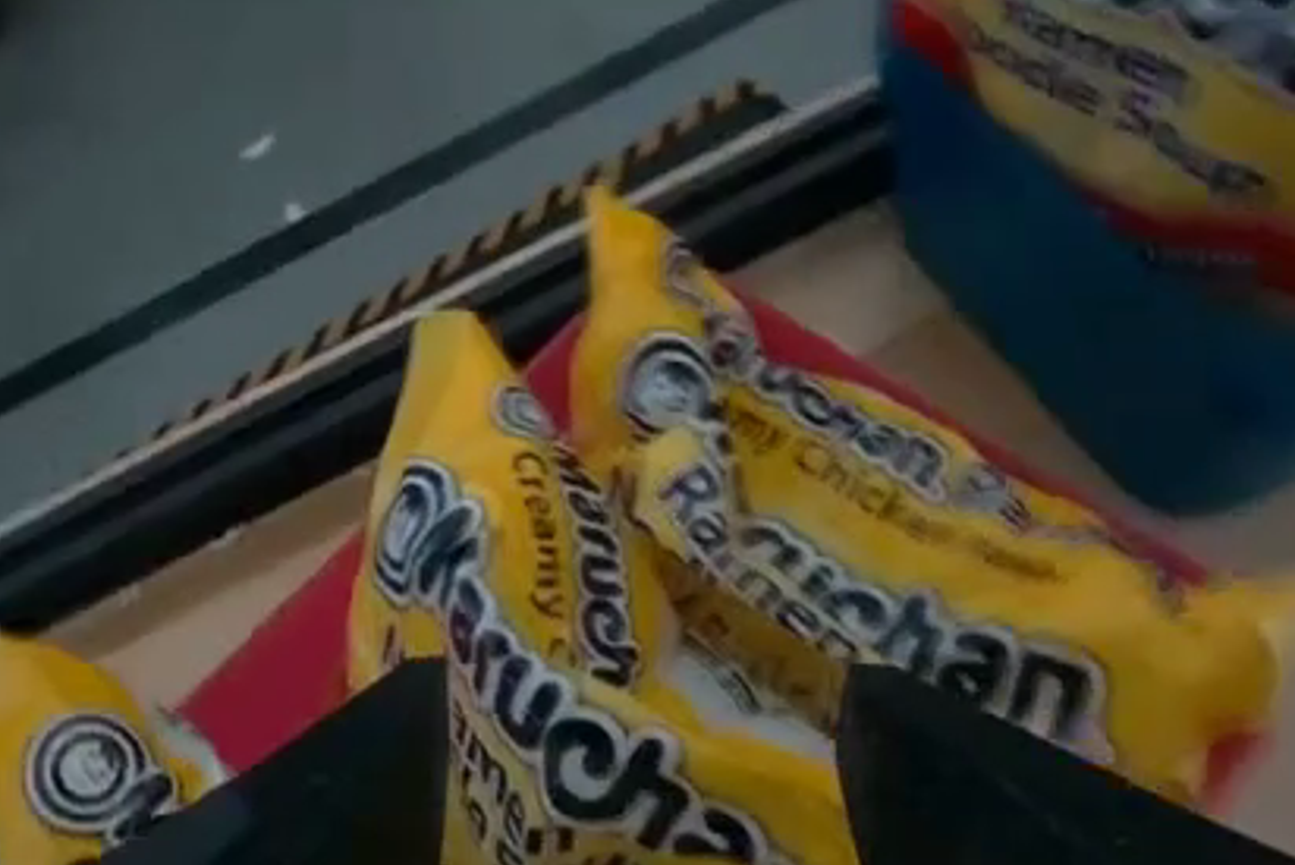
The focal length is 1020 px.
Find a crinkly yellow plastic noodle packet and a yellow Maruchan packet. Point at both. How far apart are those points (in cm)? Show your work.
Crinkly yellow plastic noodle packet: at (674, 841), depth ≈ 12.5 cm
Yellow Maruchan packet: at (856, 545), depth ≈ 14.4 cm
Offset in the image plane ≈ 4.6 cm
Depth offset = 14.4 - 12.5 = 1.9 cm
Straight-line distance = √(offset in the image plane² + depth offset²) = √(4.6² + 1.9²) = 5.0 cm
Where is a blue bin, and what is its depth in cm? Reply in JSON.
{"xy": [1214, 397], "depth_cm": 17.9}
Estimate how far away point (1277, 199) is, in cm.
15.0
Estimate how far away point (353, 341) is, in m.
0.259
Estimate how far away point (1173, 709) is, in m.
0.123
